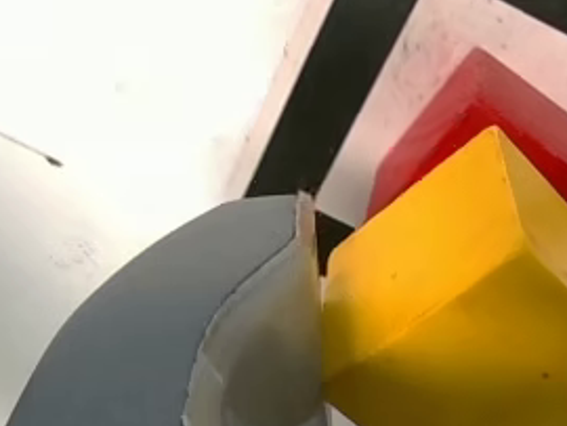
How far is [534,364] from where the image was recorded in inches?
4.48

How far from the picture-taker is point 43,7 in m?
0.22

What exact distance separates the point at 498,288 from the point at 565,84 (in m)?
0.10

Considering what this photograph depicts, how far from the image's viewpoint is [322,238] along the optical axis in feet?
0.75

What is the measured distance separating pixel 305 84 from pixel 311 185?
28mm

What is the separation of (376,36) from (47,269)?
0.403 feet

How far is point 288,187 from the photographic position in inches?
8.84

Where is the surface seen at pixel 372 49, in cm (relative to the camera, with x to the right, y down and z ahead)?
(2.2, -4.0, 20.4)

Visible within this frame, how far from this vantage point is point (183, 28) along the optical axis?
0.21 meters

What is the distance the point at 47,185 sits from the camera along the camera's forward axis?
0.785 ft

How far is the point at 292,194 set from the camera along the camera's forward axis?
22.5 centimetres

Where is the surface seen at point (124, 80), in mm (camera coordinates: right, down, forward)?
(-41, -34, 221)

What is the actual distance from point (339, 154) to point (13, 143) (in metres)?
0.09

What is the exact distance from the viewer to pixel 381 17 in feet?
0.66

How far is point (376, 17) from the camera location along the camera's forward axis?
0.658ft

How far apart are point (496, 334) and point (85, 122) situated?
0.15 meters

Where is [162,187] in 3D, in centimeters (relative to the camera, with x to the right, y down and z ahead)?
(-3.4, -0.7, 23.2)
